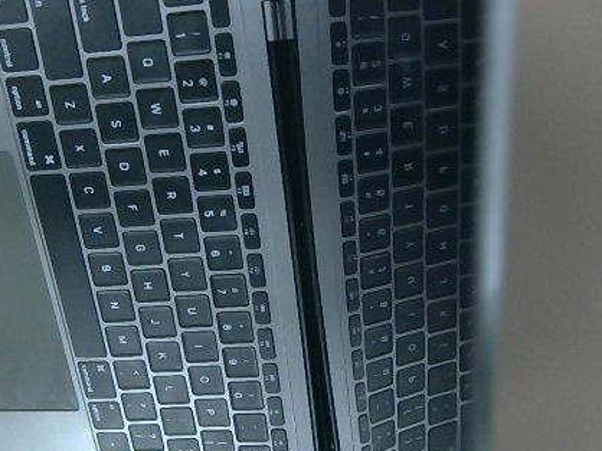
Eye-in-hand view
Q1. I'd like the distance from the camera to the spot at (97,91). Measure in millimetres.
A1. 279

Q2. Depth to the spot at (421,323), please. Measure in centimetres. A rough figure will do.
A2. 31

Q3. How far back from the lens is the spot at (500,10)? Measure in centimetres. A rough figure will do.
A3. 26

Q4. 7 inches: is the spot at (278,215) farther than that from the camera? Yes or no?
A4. Yes

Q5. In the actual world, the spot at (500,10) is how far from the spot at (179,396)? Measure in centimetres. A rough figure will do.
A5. 23

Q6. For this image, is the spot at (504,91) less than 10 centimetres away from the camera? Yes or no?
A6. No

